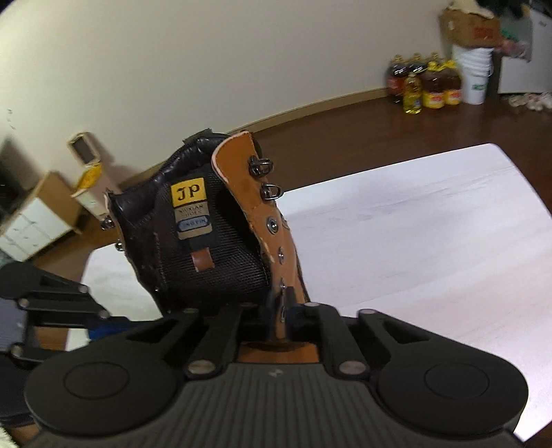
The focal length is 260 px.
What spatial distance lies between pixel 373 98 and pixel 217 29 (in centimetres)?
111.7

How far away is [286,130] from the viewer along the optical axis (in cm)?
157.5

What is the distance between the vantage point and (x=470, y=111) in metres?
1.202

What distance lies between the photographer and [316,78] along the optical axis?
4.599 ft

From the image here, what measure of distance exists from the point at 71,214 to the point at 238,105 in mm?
1628

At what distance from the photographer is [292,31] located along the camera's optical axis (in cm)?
113.9

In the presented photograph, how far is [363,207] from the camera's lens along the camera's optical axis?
13.09 inches

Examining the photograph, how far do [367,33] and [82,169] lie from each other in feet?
7.368

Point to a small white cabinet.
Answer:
[31,220]

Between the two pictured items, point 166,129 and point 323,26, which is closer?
point 323,26

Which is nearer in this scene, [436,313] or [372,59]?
[436,313]

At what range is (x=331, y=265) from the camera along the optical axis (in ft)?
0.972

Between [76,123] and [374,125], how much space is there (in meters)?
2.043

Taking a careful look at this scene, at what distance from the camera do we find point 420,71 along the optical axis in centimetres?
116.1

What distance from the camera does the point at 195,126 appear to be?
1574mm

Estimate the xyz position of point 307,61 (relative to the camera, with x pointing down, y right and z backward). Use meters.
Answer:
(-1.072, 0.171, -1.306)

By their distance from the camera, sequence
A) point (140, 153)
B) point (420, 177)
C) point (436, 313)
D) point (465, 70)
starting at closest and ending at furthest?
point (436, 313), point (420, 177), point (465, 70), point (140, 153)

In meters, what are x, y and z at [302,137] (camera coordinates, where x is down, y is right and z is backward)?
(-0.600, 0.141, -1.480)
